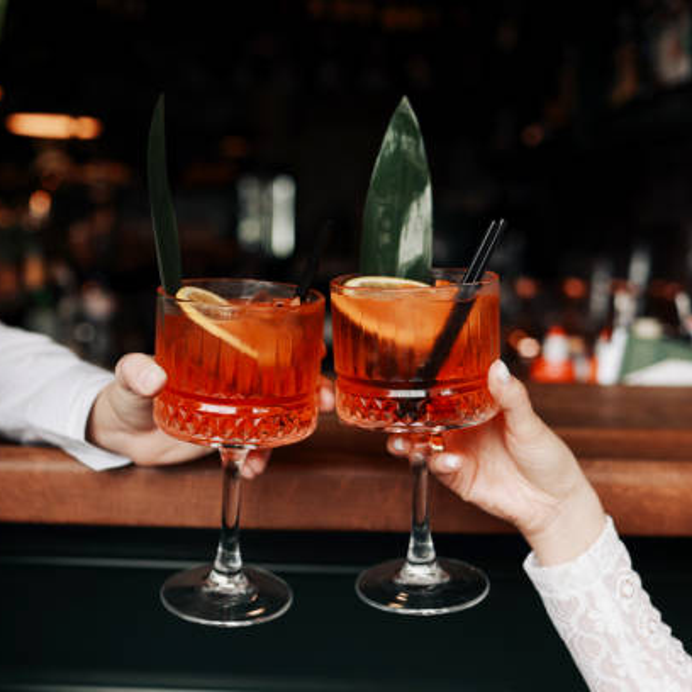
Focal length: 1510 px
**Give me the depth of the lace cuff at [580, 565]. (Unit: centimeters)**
80.0 cm

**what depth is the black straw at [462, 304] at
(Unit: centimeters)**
74.9 cm

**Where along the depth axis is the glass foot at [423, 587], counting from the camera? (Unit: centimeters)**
84.3 cm

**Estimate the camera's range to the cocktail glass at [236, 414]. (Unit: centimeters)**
74.9 cm

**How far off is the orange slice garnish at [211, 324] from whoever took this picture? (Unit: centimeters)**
74.0 cm

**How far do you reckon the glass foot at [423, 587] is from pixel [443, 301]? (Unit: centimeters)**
18.5 cm

